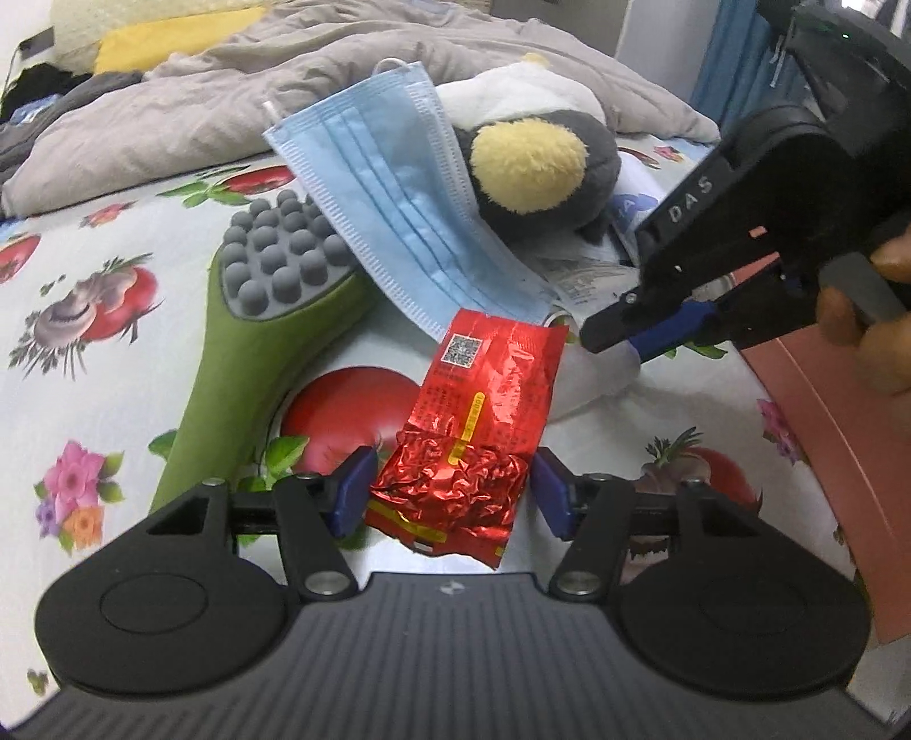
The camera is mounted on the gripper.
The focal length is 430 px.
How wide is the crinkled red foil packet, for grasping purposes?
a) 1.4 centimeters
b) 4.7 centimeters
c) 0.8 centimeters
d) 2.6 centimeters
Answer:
b
